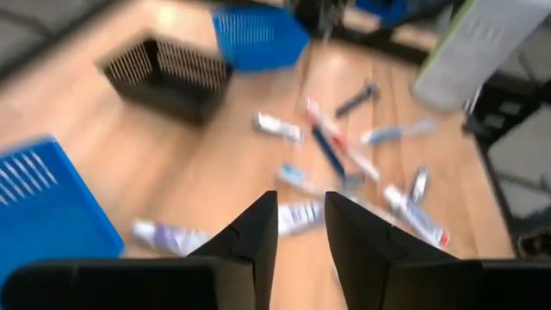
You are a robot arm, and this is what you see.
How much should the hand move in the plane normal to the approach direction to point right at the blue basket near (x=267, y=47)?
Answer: In gripper coordinates, pointing the fingers straight at the blue basket near (x=267, y=47) calls for a shift of 2.9 centimeters to the left and 6.9 centimeters up.
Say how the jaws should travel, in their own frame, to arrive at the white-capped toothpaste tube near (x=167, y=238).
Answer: It's 11.9 centimeters to the left, 11.3 centimeters down and 13.3 centimeters forward in the gripper's frame.
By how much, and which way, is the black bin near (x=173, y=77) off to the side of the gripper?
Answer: It's 17.8 centimeters to the left.
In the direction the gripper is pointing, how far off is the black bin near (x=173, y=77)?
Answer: 36.1 centimeters along the approach axis.
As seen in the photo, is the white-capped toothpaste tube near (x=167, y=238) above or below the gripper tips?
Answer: The white-capped toothpaste tube near (x=167, y=238) appears below the gripper tips in the photo.
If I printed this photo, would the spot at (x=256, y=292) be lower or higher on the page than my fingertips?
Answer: The spot at (x=256, y=292) is lower in the photo.
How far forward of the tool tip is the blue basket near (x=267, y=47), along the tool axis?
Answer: Approx. 39.9 centimeters.
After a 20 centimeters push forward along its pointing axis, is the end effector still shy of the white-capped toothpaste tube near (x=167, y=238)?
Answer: no
